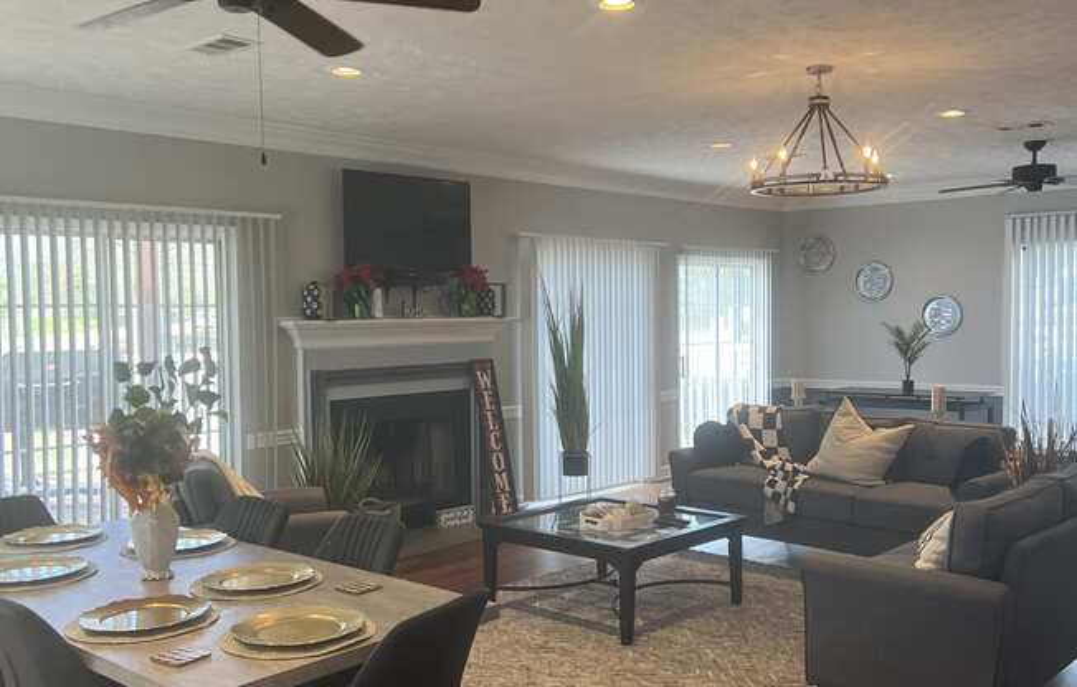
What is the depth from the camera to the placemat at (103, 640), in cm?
242.4
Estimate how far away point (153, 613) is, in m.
2.56
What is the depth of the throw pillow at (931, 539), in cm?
370.9
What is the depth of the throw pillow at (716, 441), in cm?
661.7
